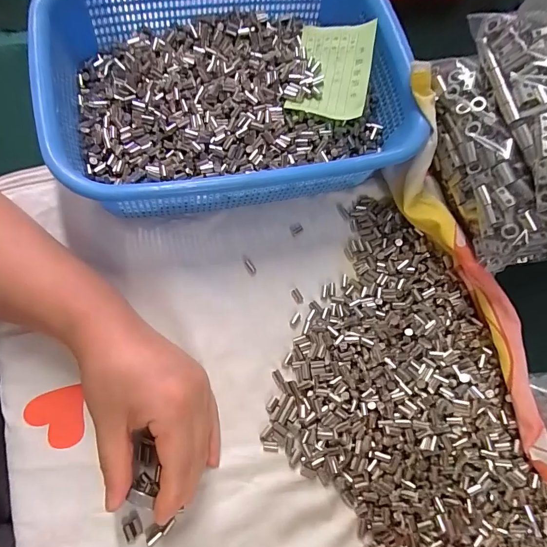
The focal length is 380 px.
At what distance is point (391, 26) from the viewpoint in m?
0.336

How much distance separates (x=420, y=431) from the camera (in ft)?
0.904

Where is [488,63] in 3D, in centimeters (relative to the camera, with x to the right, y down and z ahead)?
(14.6, -14.3, 28.5)

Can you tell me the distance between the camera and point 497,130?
0.276 m

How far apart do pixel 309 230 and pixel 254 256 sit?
0.056m

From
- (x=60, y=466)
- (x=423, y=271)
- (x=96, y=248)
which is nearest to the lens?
(x=60, y=466)

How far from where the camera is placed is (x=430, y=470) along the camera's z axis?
274 mm

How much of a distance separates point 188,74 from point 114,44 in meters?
0.082

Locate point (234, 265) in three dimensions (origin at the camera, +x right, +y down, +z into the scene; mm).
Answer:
(-34, -6, 317)

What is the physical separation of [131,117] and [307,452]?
0.297 meters

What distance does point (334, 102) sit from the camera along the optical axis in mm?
333

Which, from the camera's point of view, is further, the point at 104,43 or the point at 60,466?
the point at 104,43

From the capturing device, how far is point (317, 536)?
0.261 m

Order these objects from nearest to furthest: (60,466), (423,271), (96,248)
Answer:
(60,466)
(96,248)
(423,271)

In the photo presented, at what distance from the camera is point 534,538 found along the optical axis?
26.9cm

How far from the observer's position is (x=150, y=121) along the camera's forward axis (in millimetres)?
311

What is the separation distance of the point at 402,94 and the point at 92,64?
263 mm

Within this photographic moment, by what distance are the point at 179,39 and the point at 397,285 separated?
28.8 centimetres

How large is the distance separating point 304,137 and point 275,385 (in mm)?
202

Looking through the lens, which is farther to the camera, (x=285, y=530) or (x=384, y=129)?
(x=384, y=129)

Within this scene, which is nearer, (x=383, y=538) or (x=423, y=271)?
(x=383, y=538)

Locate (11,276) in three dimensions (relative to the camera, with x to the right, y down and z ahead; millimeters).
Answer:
(-166, 2, 228)

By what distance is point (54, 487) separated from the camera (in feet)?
0.784
